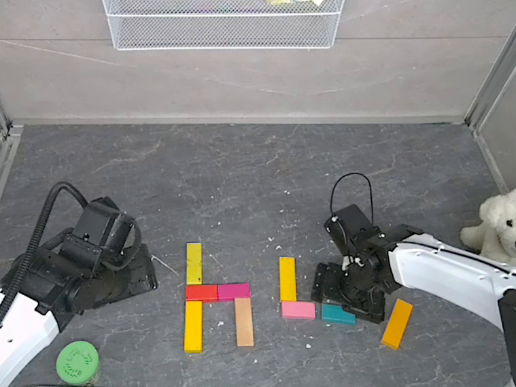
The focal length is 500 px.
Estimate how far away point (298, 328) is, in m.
0.904
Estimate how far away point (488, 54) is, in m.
1.112
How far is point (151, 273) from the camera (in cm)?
70.3
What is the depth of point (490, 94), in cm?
119.2
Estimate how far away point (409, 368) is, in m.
0.861
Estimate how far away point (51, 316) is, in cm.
50.0
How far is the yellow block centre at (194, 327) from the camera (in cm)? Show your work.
Edge pixels: (194, 301), (194, 353)
True size: about 8.8 cm
Size in pixels = 353 - 301 = 52 px
Distance = focal length * true size / size in pixels = 500 * 8.8 / 52 = 84.6 cm
